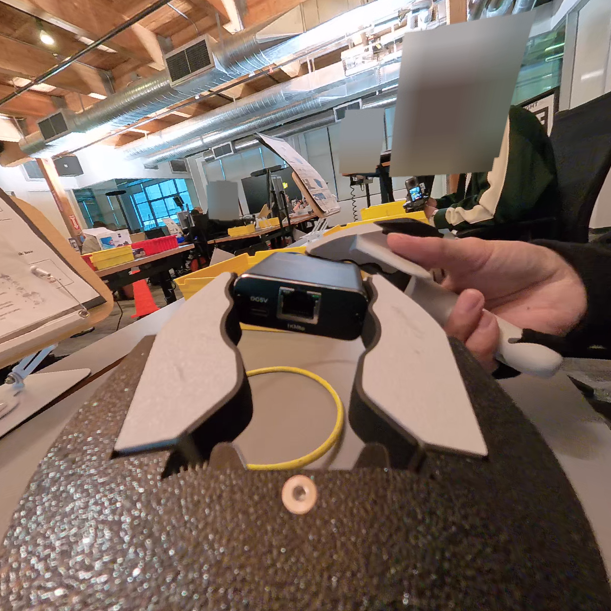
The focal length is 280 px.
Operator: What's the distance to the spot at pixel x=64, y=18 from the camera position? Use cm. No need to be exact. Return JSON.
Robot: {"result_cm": 274}
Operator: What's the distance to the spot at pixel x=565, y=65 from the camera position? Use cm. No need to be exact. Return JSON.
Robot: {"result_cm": 349}
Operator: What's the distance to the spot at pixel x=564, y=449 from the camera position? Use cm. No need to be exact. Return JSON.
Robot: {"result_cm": 19}
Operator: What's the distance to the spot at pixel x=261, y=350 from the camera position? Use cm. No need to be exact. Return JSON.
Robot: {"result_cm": 41}
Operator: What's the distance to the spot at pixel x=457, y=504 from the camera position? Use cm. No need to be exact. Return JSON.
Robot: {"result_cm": 5}
